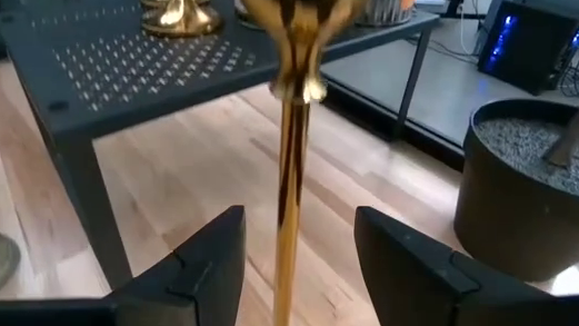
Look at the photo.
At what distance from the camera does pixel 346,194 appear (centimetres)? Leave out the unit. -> 33.5
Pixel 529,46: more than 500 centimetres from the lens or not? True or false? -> false
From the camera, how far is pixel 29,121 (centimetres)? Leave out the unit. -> 40.1
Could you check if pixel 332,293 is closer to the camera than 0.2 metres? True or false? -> false
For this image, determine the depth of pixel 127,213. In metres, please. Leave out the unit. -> 0.303
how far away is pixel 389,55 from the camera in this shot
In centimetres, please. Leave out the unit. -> 258.4
